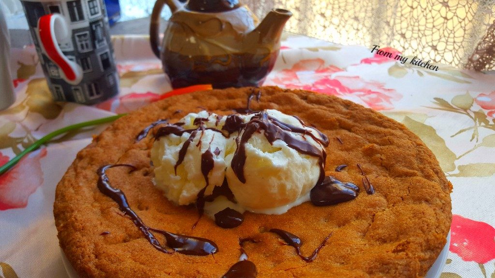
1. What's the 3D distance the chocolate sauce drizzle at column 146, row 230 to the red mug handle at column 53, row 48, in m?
0.210
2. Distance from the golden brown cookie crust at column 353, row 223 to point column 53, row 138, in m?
0.280
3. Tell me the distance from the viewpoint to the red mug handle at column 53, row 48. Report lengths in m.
0.451
